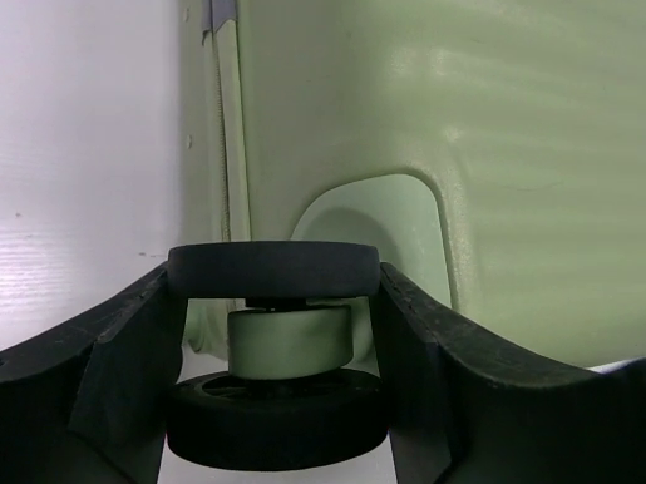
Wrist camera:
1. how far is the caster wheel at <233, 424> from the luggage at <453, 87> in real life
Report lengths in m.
A string stretched from the luggage at <453, 87> to the caster wheel at <233, 424> would measure 0.151 m.
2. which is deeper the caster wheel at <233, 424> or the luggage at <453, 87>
Between the luggage at <453, 87> and the caster wheel at <233, 424>, the one that lies farther from the camera is the luggage.
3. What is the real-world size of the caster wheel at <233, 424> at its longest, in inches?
A ruler laid along the caster wheel at <233, 424> would read about 1.9 in.
